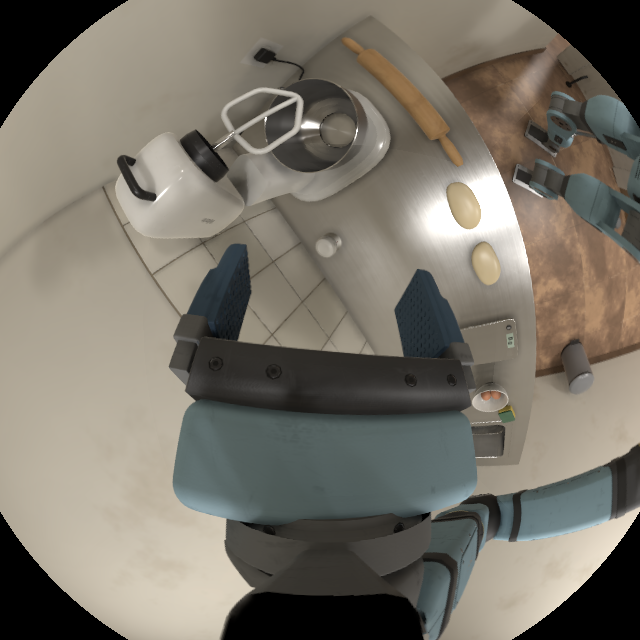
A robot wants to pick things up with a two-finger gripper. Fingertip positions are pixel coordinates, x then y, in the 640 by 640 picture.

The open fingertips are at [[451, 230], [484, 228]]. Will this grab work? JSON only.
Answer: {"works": false, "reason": "slips"}

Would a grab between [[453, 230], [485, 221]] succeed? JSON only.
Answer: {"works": false, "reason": "slips"}

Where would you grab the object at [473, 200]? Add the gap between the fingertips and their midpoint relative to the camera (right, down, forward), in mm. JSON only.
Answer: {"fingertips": [[446, 207], [481, 203]], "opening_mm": 90, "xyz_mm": [338, -268, 403]}

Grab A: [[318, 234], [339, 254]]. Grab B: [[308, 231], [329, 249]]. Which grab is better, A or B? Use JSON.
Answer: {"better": "A", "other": "finger_hits_object"}

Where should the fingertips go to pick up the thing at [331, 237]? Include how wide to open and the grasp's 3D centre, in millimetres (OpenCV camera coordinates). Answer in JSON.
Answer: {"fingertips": [[320, 233], [338, 254]], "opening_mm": 82, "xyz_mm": [27, -223, 636]}

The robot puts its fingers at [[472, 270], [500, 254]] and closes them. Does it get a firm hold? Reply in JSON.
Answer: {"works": true}

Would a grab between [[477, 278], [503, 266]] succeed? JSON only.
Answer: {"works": true}

